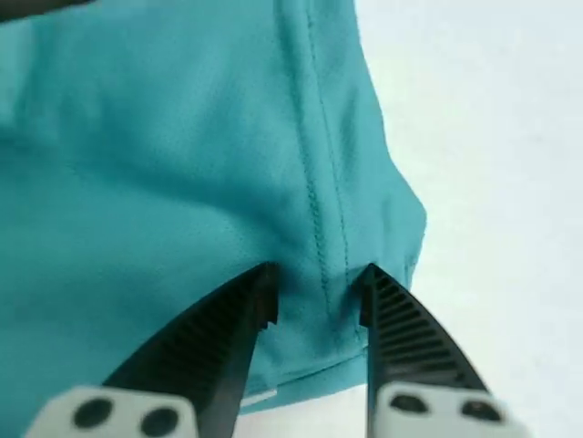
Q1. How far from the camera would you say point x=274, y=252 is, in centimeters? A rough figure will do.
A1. 14 cm

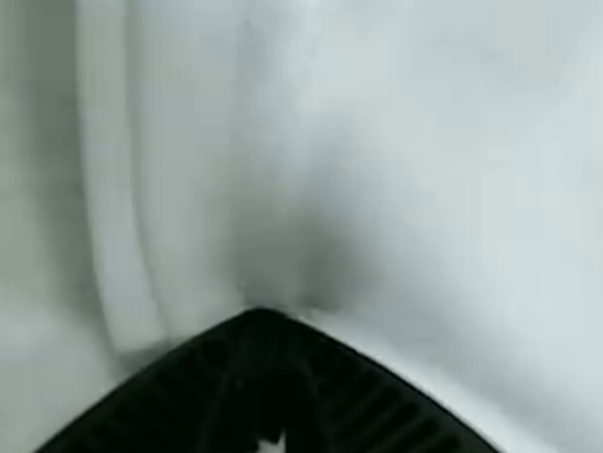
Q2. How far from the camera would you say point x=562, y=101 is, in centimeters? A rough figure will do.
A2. 15 cm

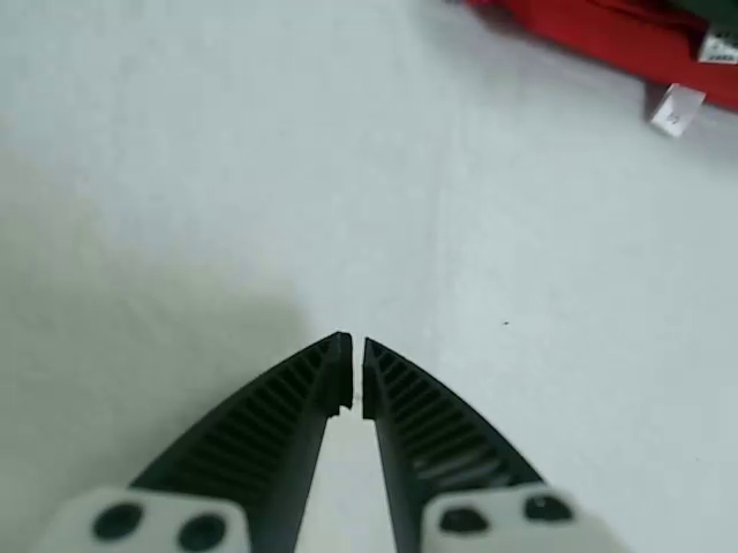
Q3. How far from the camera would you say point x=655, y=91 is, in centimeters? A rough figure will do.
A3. 18 cm

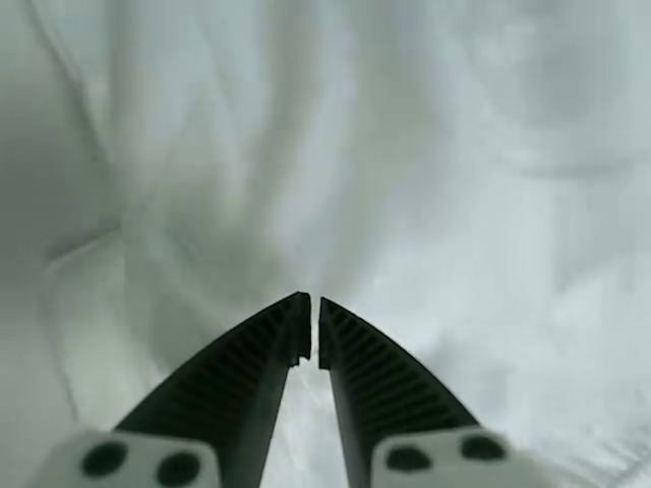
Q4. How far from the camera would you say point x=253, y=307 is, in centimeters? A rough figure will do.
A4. 14 cm

